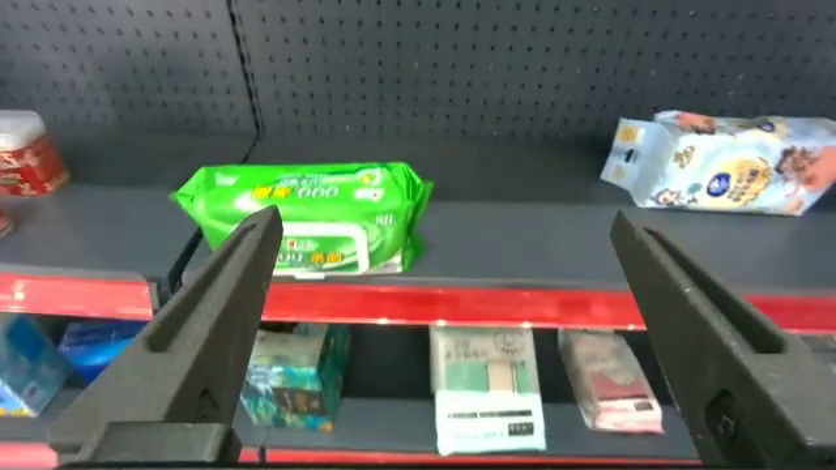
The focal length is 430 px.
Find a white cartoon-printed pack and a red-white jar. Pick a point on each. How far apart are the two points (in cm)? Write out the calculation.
White cartoon-printed pack: at (725, 165), depth ≈ 47.2 cm
Red-white jar: at (20, 154), depth ≈ 47.8 cm
Difference across the image ≈ 77.6 cm
Depth difference = 47.8 − 47.2 = 0.6 cm
Straight-line distance = √(difference across the image² + depth difference²) = √(77.6² + 0.6²) = 77.6 cm
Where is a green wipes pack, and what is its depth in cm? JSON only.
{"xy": [303, 214], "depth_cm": 36.4}
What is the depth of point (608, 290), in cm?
42.3
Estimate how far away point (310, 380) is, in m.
0.60
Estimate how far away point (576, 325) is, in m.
0.43
